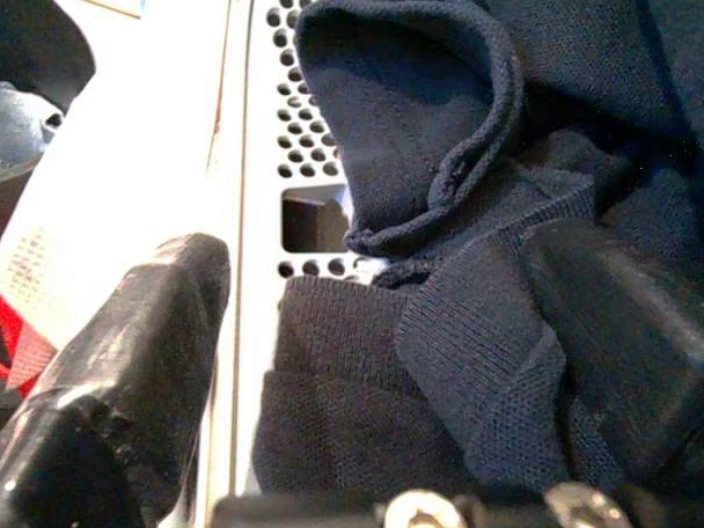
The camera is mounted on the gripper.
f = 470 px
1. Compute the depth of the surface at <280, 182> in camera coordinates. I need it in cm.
14.8 cm
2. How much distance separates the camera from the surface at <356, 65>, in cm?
13.1 cm
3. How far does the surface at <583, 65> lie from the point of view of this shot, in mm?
114 mm
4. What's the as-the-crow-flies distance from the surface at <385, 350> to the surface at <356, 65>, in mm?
80 mm
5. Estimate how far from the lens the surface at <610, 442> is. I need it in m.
0.078 m
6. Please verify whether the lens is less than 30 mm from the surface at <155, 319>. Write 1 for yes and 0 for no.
0
